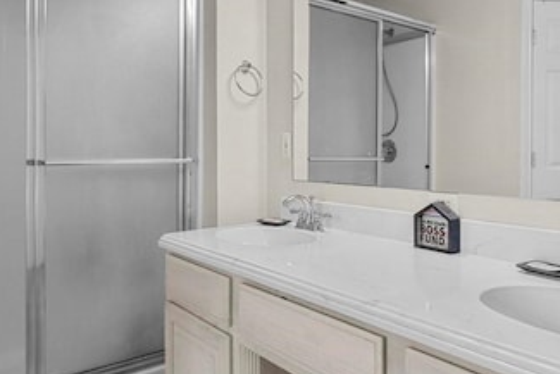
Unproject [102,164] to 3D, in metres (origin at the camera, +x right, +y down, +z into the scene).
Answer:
(-0.71, -0.10, 2.22)

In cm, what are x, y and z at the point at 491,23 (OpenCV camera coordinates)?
(61, -47, 135)

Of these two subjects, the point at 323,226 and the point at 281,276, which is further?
the point at 323,226

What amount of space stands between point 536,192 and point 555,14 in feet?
1.53

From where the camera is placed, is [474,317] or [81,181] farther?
[81,181]

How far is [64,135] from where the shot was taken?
85.8 inches

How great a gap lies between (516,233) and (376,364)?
56cm

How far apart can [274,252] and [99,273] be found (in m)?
1.12

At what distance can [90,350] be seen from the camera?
2322 mm

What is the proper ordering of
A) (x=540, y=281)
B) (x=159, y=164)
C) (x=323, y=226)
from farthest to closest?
(x=159, y=164) > (x=323, y=226) > (x=540, y=281)

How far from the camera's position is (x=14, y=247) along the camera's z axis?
2.34 m

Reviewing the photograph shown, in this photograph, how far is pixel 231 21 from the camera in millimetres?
2250

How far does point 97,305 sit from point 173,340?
2.16 feet

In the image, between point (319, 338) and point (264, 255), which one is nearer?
point (319, 338)

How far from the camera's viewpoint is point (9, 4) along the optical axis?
223 centimetres

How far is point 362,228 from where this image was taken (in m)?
1.80

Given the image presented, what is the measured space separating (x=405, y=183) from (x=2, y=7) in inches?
71.6

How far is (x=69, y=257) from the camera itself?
229 centimetres

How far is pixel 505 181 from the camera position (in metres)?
1.35

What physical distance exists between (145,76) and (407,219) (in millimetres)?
1347

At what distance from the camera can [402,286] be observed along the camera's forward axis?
3.58 ft

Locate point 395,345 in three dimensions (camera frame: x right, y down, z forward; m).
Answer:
(0.23, 0.31, 1.00)

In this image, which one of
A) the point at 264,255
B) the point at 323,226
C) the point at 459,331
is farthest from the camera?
the point at 323,226
